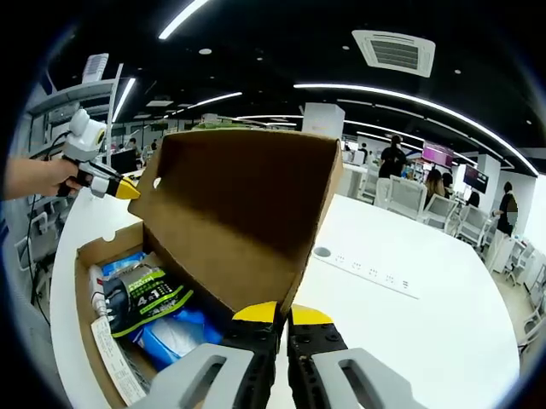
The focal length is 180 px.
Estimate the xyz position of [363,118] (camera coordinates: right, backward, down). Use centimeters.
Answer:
(283.6, -509.6, -347.5)

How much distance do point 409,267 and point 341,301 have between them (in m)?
0.249

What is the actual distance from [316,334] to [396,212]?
2099 millimetres

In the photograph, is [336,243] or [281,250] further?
[336,243]

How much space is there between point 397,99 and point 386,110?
96.8 cm

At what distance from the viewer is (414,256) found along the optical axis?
1.381ft

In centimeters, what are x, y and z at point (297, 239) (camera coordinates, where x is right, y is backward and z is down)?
(1.4, -15.7, 1.8)

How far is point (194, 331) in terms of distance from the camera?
13.7cm

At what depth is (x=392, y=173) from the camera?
2.171m

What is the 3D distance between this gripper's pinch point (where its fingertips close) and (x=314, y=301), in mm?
170

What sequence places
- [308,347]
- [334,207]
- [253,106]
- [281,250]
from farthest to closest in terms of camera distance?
1. [253,106]
2. [334,207]
3. [281,250]
4. [308,347]

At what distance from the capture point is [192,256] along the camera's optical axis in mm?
186

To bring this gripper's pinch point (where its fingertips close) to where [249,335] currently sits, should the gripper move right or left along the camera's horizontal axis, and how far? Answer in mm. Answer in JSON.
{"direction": "left", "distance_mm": 26}

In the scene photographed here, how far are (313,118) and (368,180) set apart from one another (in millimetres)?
3401

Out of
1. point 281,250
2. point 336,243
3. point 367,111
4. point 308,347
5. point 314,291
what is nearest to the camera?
point 308,347

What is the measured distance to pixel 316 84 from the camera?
3215 mm

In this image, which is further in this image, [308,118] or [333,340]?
[308,118]

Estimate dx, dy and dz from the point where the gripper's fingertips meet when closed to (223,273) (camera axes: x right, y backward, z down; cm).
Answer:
(-6.7, -3.8, -0.1)

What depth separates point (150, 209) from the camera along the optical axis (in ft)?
0.818

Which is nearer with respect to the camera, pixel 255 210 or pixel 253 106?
pixel 255 210

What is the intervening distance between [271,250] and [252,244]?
21mm

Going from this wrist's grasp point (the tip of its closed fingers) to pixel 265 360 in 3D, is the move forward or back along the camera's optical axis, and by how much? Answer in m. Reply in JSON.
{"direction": "back", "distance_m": 0.073}

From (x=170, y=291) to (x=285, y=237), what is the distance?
0.155 metres

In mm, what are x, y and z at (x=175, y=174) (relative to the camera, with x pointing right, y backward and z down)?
(-170, -248, -72)

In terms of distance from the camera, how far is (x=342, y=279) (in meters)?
0.328

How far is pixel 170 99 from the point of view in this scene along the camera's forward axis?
4063 mm

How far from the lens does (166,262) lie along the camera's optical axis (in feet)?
0.702
